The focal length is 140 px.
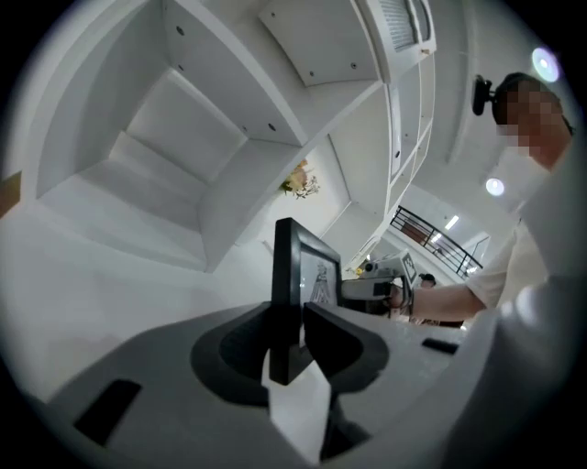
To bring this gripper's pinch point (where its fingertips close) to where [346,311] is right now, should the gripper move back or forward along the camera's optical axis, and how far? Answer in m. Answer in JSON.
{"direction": "back", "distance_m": 0.028}

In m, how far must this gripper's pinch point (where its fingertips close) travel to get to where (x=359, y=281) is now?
0.111

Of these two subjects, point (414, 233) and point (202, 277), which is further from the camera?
point (414, 233)

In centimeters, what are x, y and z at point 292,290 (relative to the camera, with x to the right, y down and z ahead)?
(0.0, 4.3, 9.8)

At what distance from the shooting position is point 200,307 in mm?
145

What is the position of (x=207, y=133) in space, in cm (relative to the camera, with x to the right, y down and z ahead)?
(-20.6, -24.6, 26.3)

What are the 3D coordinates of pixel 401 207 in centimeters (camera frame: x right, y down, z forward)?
(355.7, -85.2, 379.2)

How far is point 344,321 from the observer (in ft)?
0.218

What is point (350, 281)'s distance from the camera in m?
0.178

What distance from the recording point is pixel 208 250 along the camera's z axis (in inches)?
8.47

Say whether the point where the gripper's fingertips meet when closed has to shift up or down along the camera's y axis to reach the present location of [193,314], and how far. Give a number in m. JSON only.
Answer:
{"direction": "down", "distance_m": 0.042}

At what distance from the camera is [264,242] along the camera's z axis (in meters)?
0.571

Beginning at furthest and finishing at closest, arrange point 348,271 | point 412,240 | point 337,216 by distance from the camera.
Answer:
1. point 412,240
2. point 348,271
3. point 337,216

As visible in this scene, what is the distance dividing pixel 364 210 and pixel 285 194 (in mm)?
544

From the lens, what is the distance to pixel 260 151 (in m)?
0.240

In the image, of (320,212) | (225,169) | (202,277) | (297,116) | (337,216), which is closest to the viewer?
(202,277)

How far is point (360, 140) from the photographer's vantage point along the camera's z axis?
37.6 cm

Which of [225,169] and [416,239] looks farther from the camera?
[416,239]

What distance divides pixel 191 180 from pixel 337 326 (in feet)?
1.326

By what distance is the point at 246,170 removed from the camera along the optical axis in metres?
0.240

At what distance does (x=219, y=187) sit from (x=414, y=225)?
5.259 m

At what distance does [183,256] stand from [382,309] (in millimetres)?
339

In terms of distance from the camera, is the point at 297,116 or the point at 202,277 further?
the point at 297,116

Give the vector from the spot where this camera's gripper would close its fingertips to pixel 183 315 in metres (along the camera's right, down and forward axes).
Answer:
(-0.130, 0.039, 0.009)

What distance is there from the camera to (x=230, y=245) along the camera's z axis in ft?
0.661

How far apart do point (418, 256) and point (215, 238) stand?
15.531 ft

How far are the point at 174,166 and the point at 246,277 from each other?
1.022ft
